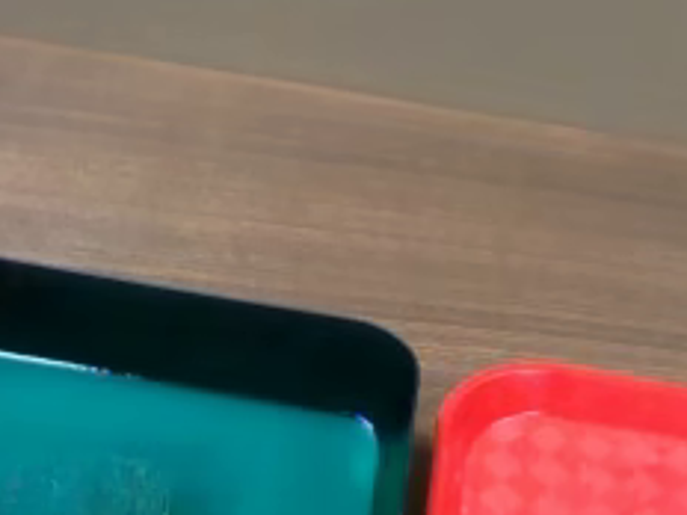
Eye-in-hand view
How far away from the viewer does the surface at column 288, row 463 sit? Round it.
34 cm.

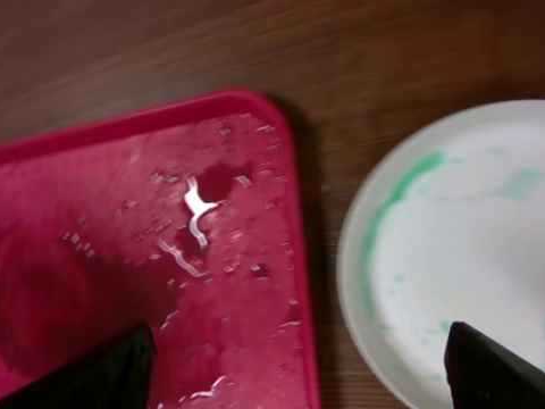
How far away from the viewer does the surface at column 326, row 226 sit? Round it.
25 cm.

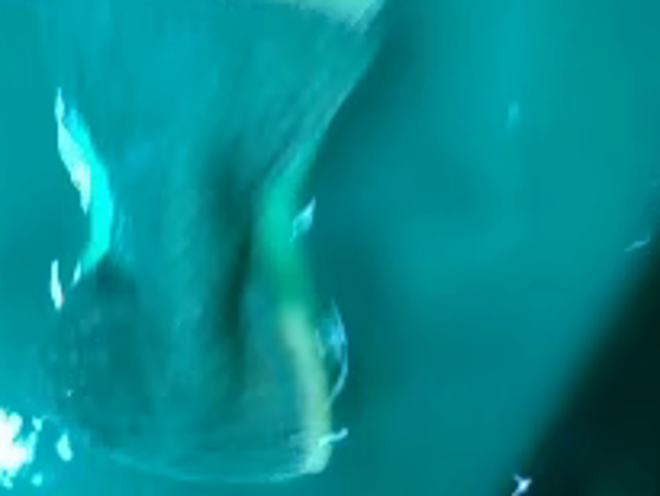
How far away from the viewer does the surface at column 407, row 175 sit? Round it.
20 cm.

